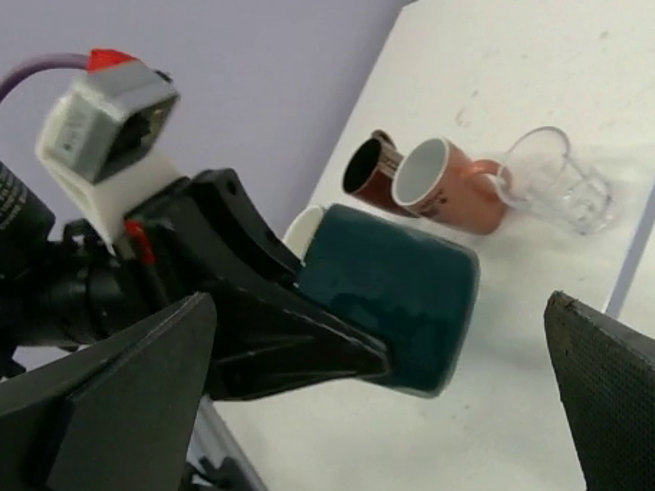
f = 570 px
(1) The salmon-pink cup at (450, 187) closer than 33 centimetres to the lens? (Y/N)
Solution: N
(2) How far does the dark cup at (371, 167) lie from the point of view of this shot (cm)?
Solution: About 58.6 centimetres
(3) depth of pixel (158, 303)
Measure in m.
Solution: About 0.251 metres
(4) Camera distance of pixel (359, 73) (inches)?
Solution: About 36.8 inches
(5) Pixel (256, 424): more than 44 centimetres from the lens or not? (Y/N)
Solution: Y
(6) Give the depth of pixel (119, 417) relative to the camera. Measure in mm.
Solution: About 99 millimetres
